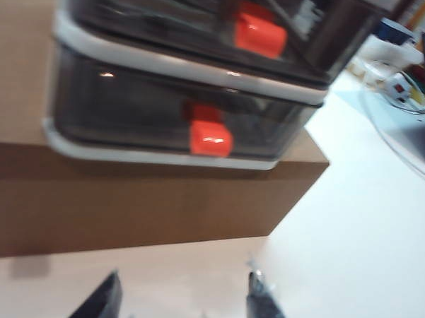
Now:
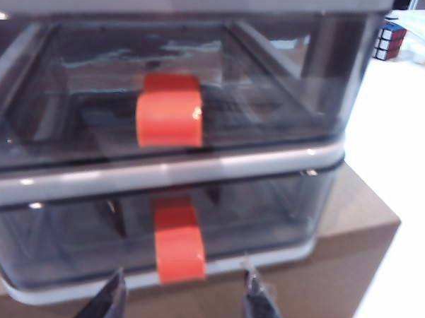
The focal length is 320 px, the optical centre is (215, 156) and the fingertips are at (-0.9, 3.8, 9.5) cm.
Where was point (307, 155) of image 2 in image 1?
[309, 92]
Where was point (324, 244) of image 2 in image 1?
[280, 166]
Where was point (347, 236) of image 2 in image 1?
[296, 164]
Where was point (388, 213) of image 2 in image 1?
[323, 157]
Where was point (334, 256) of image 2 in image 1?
[283, 177]
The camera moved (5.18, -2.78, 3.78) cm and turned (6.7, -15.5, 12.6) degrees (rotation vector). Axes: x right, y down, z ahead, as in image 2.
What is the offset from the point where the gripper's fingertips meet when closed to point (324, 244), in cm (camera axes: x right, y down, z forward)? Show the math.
In image 1: (280, 166)
Lens distortion: small
Corrected for the turn = (280, 166) rotated by (-6.7, 15.5, -12.6) degrees = (383, 180)
Disparity in y = 180 − 244 = -64 px
Pixels from centre = 180 − 156 = 24 px
Depth = (focal length × move down − pixels from centre × move ahead) ÷ disparity = (320 × (-2.78) − 24 × 3.78) ÷ (-64) = (-889.6 − 90.72) ÷ (-64) = -980.32 ÷ (-64) = 15.3 cm
Right of the camera = (x − centre x) × depth ÷ focal length = (324 − 215) × 15.3 ÷ 320 = 5.2 cm
Down from the camera = (y − centre y) × depth ÷ focal length = (244 − 156) × 15.3 ÷ 320 = 4.2 cm
From the fingertips = (right, down, depth) − fingertips = (5.2, 4.2, 15.3) − (-0.9, 3.8, 9.5) = (6.1, 0.4, 5.8) cm
Would closing now pinch that exact spot? no
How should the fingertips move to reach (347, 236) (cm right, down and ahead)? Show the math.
In image 1: (296, 164)
Lens distortion: small
Corrected for the turn = (296, 164) rotated by (-6.7, 15.5, -12.6) degrees = (402, 174)
Disparity in y = 174 − 236 = -62 px
Pixels from centre = 174 − 156 = 18 px
Depth = (focal length × move down − pixels from centre × move ahead) ÷ disparity = (320 × (-2.78) − 18 × 3.78) ÷ (-62) = (-889.6 − 68.04) ÷ (-62) = -957.64 ÷ (-62) = 15.4 cm
Right of the camera = (x − centre x) × depth ÷ focal length = (347 − 215) × 15.4 ÷ 320 = 6.4 cm
Down from the camera = (y − centre y) × depth ÷ focal length = (236 − 156) × 15.4 ÷ 320 = 3.9 cm
From the fingertips = (right, down, depth) − fingertips = (6.4, 3.9, 15.4) − (-0.9, 3.8, 9.5) = (7.3, 0.1, 5.9) cm
Would closing now pinch that exact spot? no
